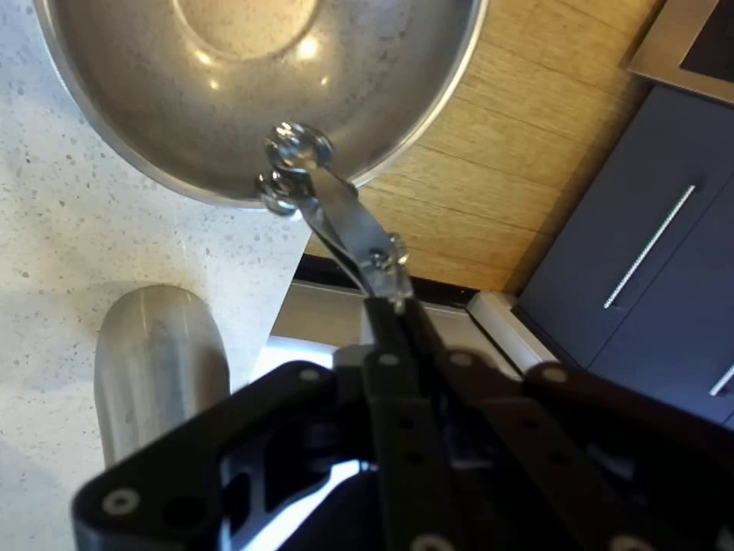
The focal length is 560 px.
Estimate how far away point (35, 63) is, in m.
0.29
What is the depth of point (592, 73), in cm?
142.3
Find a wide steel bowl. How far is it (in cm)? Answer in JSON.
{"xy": [187, 71], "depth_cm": 30.0}
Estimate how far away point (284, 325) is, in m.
1.41
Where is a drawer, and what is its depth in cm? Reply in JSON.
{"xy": [686, 142], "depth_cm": 129.2}
